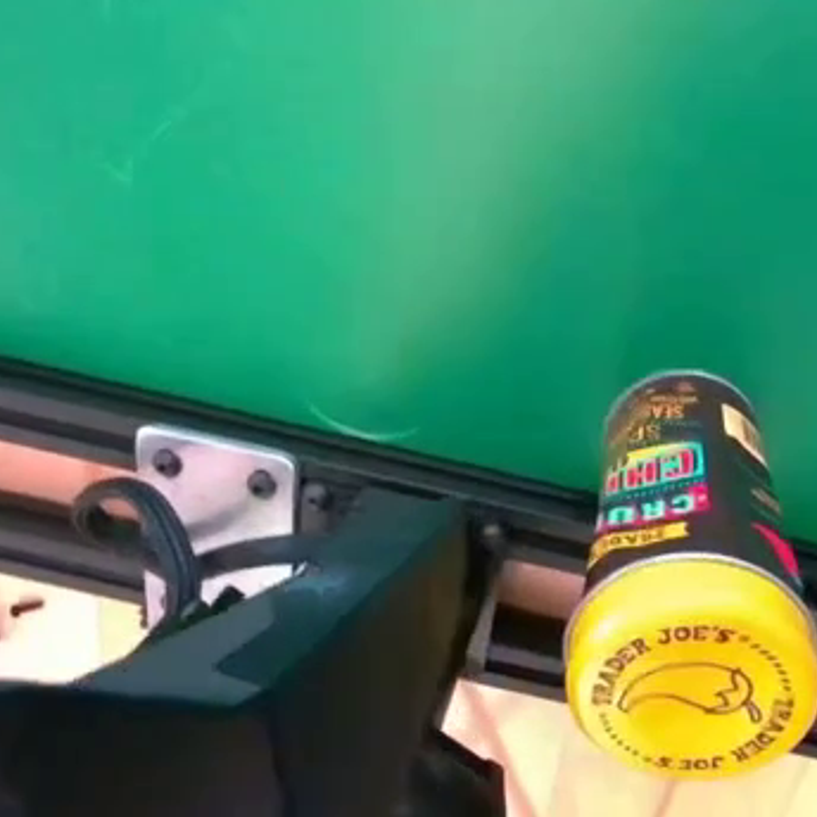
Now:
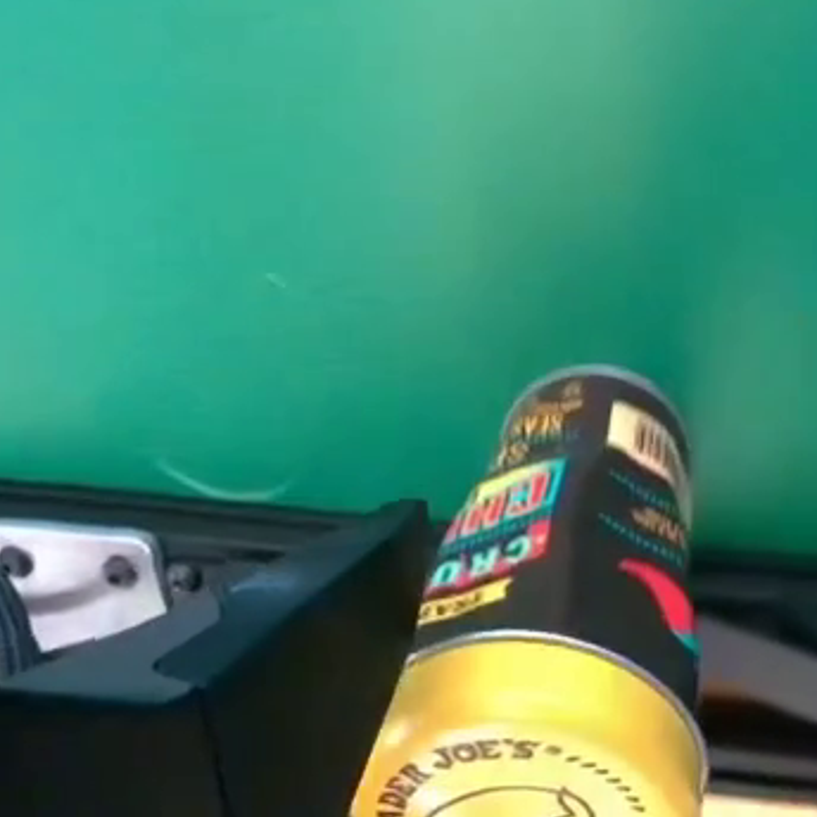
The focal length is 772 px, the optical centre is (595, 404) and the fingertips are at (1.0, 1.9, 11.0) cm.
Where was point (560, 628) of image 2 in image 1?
[734, 555]
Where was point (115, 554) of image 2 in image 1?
[261, 468]
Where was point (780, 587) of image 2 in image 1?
out of view
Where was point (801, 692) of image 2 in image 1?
out of view
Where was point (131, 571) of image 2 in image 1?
[272, 484]
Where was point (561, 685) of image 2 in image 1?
[736, 593]
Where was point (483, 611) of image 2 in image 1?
[669, 542]
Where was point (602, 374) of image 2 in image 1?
[704, 377]
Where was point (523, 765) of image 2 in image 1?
[709, 647]
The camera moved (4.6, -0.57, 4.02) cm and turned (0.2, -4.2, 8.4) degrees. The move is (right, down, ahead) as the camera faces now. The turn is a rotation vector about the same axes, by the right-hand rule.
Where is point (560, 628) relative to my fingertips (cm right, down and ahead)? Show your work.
In image 1: (734, 555)
Lens distortion: small
Without the rotation = (734, 555) rotated by (-0.2, 4.2, -8.4) degrees = (815, 534)
Parallax in x = 815 - 560 = 255 px
Pixels from centre = 815 - 595 = 220 px
Depth = (focal length * move right - pixels from centre * move ahead) / parallax = (772 * 4.6 - 220 * 4.02) / 255 = (3551.2 - 884.4) / 255 = 2666.8 / 255 = 10.5 cm
Right of the camera = (x - centre x) * depth / focal length = (560 - 595) * 10.5 / 772 = -0.5 cm
Down from the camera = (y - centre y) * depth / focal length = (628 - 404) * 10.5 / 772 = 3.0 cm
From the fingertips = (right, down, depth) - fingertips = (-0.5, 3.0, 10.5) - (1.0, 1.9, 11.0) = (-1.5, 1.1, -0.5) cm
Between the fingers? yes
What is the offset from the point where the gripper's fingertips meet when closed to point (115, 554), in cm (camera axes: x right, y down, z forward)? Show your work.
In image 1: (261, 468)
Lens distortion: small
Without the rotation = (261, 468) rotated by (-0.2, 4.2, -8.4) degrees = (339, 512)
Parallax in x = 339 - 115 = 224 px
Pixels from centre = 339 - 595 = -256 px
Depth = (focal length * move right - pixels from centre * move ahead) / parallax = (772 * 4.6 - (-256) * 4.02) / 224 = (3551.2 - (-1029.12)) / 224 = 4580.32 / 224 = 20.4 cm
Right of the camera: about -12.9 cm
Down from the camera: about 4.0 cm
From the fingertips = (right, down, depth) - fingertips = (-12.9, 4.0, 20.4) - (1.0, 1.9, 11.0) = (-13.9, 2.1, 9.4) cm
Between the fingers? no
